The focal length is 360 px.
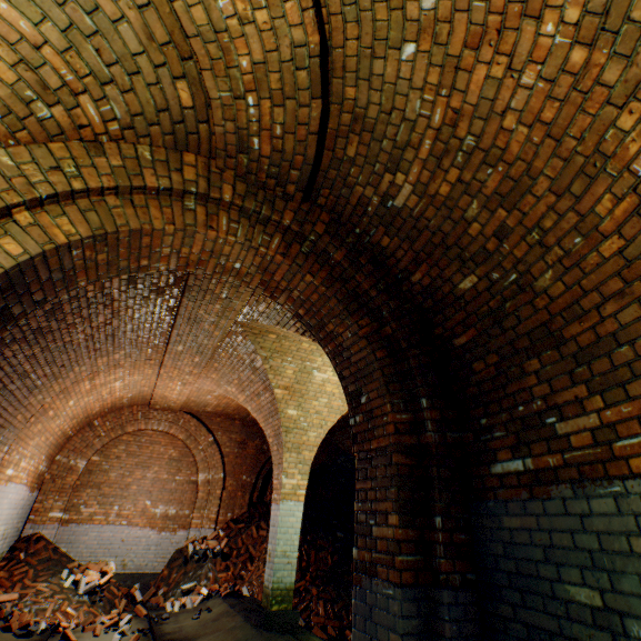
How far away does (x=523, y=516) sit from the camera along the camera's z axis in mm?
2501

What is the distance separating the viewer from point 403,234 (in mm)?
3309

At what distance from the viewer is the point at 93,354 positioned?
248 inches

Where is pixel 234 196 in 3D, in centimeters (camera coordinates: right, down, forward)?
(-76, -111, 321)

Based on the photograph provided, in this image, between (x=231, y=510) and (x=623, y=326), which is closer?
(x=623, y=326)

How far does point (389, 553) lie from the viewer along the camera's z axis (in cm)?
277

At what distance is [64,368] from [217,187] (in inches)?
188

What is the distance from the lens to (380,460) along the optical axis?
3205 mm

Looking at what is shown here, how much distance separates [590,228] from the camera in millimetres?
2032

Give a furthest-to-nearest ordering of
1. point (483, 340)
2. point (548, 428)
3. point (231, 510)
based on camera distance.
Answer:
point (231, 510) > point (483, 340) > point (548, 428)

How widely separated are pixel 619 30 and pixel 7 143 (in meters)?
3.61

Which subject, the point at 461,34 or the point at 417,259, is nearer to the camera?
the point at 461,34

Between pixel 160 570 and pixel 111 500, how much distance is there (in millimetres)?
2343

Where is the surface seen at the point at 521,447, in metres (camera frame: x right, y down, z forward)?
(1.51, 0.95, 2.61)

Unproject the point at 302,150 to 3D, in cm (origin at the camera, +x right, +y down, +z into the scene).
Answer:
(-14, -142, 298)

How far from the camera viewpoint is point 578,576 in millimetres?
2063

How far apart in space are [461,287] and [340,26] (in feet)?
6.91

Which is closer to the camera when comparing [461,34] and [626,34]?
[626,34]

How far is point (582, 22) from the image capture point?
1.62 metres

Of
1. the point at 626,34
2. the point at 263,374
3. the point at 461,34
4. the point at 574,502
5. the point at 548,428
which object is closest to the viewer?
the point at 626,34

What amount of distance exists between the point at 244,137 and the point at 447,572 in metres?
3.74

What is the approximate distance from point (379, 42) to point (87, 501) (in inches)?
478

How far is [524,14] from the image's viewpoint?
177 cm
